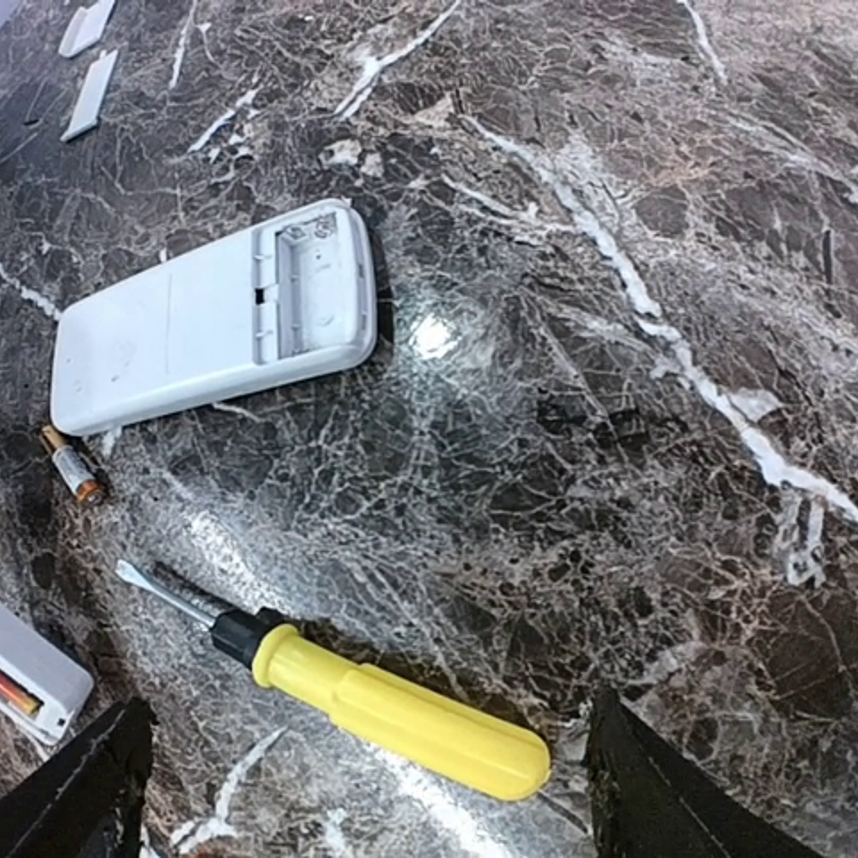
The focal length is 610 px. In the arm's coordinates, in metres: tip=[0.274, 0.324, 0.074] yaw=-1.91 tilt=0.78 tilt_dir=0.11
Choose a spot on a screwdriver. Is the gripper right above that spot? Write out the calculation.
Screwdriver: pixel (497, 758)
Spot straight below the gripper: (465, 680)
Gap right in the picture ≈ 0.012 m
Gap up in the picture ≈ -0.017 m
Picture right, in the arm's axes = (cos(yaw), sin(yaw)) = (cos(-1.91), sin(-1.91)) = (-0.333, -0.943)
Picture up, in the arm's axes = (-sin(yaw), cos(yaw)) = (0.943, -0.333)
Move = gap right · picture right + gap up · picture up = 0.012 · (-0.333, -0.943) + (-0.017) · (0.943, -0.333) = (-0.020, -0.006) m
Goal = tip + move = (0.274, 0.324) + (-0.020, -0.006) = (0.254, 0.318) m
Distance to move = √((-0.020)² + (-0.006)²) = 0.021 m
Lined up (within 0.02 m)? 0.021 ≥ 0.02, so no
